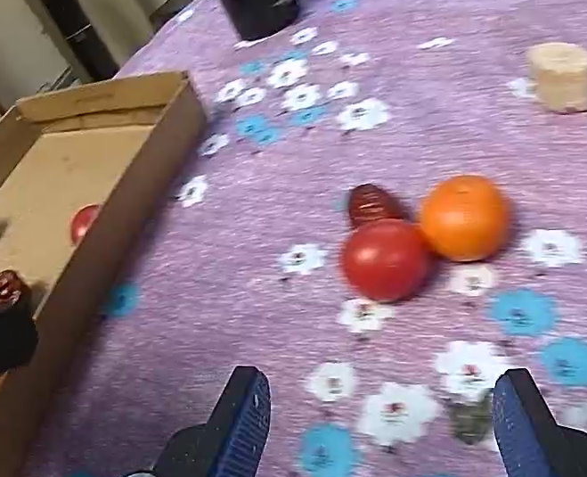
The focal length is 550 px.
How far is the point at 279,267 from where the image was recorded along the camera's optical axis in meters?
0.236

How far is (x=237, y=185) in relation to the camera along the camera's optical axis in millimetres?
291

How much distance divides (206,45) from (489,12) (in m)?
0.237

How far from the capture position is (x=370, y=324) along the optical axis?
19.9 cm

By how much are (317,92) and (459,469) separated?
0.234 m

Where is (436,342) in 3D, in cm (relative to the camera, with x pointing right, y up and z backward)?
(4.9, -3.6, -18.3)

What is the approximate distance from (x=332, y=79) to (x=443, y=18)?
0.083 m

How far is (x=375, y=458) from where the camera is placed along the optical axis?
0.166 metres

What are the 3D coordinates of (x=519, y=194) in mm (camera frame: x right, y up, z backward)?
(91, 18, -207)

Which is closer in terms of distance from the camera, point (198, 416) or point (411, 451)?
point (411, 451)

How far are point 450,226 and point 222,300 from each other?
106 millimetres

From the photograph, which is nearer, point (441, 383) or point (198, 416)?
point (441, 383)

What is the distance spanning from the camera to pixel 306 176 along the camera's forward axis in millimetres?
272

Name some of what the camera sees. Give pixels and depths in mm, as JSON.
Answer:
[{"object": "tomato", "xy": [387, 260], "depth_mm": 189}]

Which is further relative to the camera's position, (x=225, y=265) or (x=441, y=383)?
(x=225, y=265)

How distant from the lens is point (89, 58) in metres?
1.831

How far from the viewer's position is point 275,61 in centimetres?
36.3

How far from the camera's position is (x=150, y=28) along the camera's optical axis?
6.396ft
